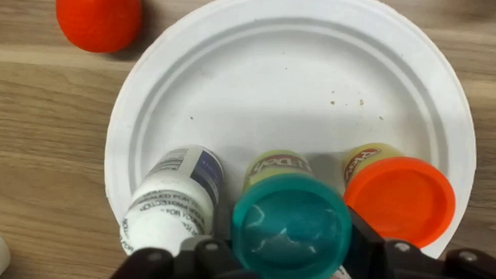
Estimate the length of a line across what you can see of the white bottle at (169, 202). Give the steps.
Real span ≈ 4.3 cm
Edges: (133, 194), (215, 212)
Span in pixels = √((215 - 133)² + (212 - 194)²) = 84 px
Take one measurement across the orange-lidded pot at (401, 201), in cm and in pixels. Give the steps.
Real span ≈ 5.2 cm
Edges: (367, 164), (443, 233)
Span in pixels = √((443 - 367)² + (233 - 164)²) = 103 px
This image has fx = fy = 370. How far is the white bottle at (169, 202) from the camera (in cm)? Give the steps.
Distance = focal length × real span / span in pixels = 370 × 4.3 / 84 = 18.9 cm
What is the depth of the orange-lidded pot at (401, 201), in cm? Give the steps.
Distance = focal length × real span / span in pixels = 370 × 5.2 / 103 = 18.7 cm
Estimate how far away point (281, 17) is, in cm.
19.1
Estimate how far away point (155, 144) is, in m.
0.241
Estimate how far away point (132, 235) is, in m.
0.174
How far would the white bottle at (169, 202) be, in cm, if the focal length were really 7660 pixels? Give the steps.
Distance = focal length × real span / span in pixels = 7660 × 4.3 / 84 = 392.1 cm
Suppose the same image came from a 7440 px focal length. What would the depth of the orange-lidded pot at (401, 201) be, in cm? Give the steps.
Distance = focal length × real span / span in pixels = 7440 × 5.2 / 103 = 375.6 cm
